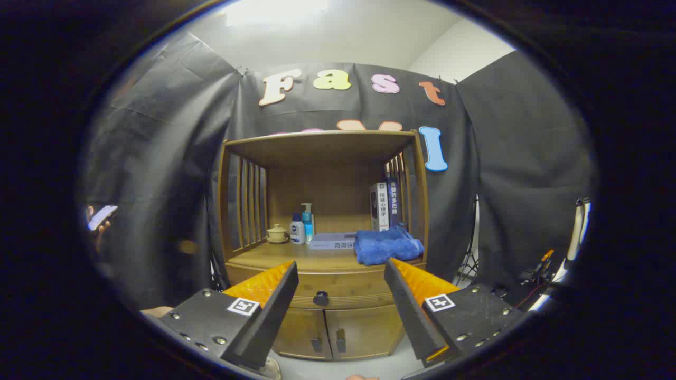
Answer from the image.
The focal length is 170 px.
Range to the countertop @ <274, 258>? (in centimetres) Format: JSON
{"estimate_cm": 45.2}
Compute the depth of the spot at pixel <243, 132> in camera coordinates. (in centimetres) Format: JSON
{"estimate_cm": 86.2}
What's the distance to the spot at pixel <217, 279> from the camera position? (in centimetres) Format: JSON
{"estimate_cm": 73.2}
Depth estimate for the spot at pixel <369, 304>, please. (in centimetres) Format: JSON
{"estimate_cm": 36.3}
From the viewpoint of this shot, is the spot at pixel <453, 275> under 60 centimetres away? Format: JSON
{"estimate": false}
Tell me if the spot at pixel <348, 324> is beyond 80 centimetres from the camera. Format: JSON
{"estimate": false}
